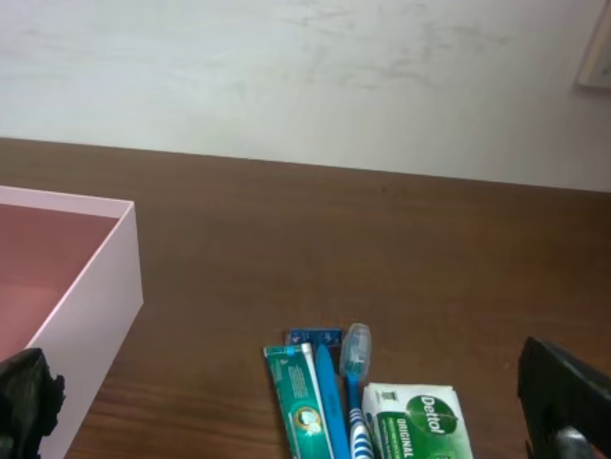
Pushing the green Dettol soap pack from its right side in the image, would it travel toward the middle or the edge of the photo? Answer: The middle.
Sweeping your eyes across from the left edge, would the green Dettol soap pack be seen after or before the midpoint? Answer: After.
